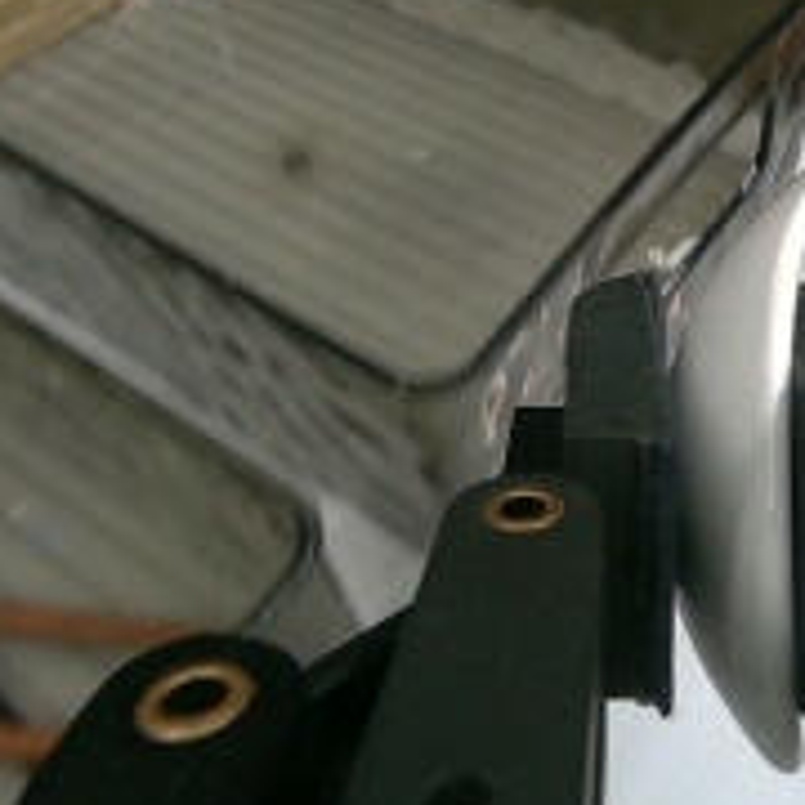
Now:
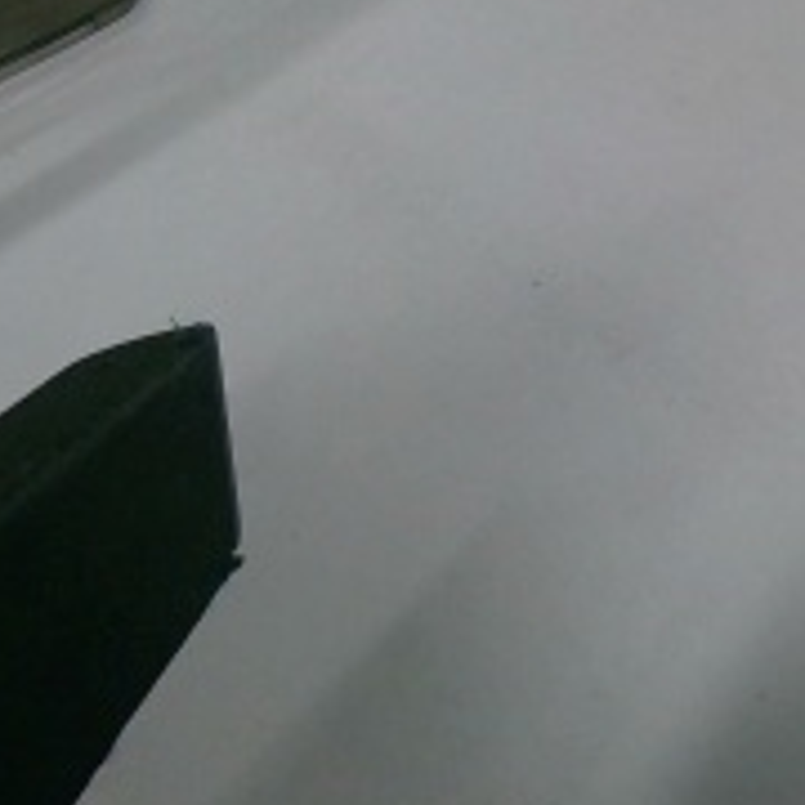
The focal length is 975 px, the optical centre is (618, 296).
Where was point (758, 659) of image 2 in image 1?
out of view
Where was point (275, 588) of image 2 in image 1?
out of view
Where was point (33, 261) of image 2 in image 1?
out of view
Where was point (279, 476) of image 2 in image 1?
out of view
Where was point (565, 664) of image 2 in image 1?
out of view
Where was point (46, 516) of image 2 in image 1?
on the gripper
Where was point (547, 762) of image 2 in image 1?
out of view
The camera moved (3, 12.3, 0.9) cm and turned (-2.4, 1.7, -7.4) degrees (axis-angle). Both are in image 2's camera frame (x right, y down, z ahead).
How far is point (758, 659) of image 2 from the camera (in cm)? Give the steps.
Same point in image 1: out of view, so can't triangulate
Depth by eye: about 12.6 cm
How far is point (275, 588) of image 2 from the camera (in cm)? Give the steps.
Same point in image 1: out of view, so can't triangulate
Depth by eye: about 12.4 cm
